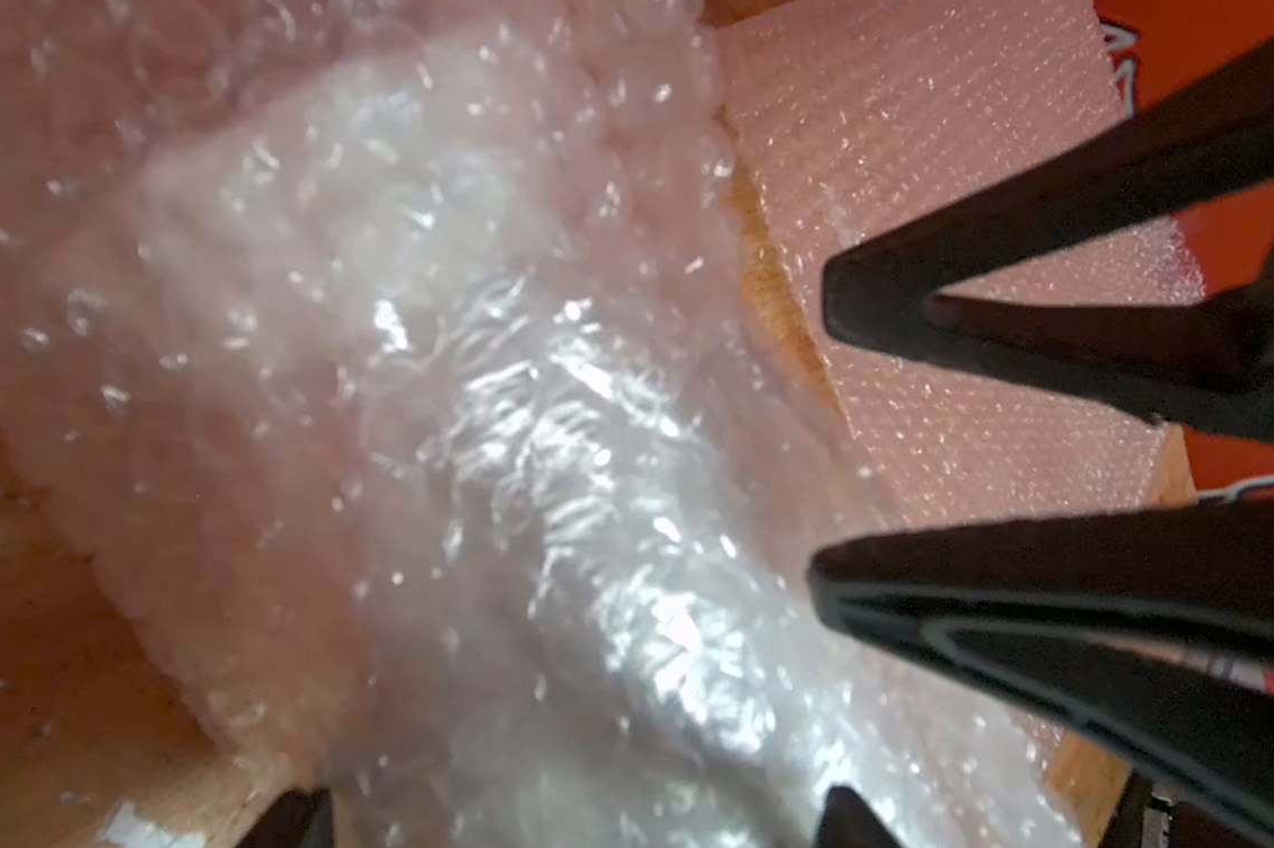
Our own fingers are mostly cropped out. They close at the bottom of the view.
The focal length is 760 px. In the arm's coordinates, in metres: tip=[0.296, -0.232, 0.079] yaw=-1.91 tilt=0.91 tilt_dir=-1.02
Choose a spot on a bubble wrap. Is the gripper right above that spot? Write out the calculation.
Bubble wrap: at (929, 76)
Spot straight below the gripper: (361, 737)
Error right in the image ≈ 0.244 m
Error up in the image ≈ 0.223 m
Image right, in the arm's axes = (cos(yaw), sin(yaw)) = (cos(-1.91), sin(-1.91)) = (-0.333, -0.943)
Image up, in the arm's axes = (-sin(yaw), cos(yaw)) = (0.943, -0.333)
Move = error right × image right + error up × image up = 0.244 × (-0.333, -0.943) + 0.223 × (0.943, -0.333) = (0.129, -0.304) m
Target = tip + move = (0.296, -0.232) + (0.129, -0.304) = (0.425, -0.536) m
Length of the move = √(0.129² + (-0.304)²) = 0.330 m
Lined up (within 0.02 m)? 0.330 ≥ 0.02, so no
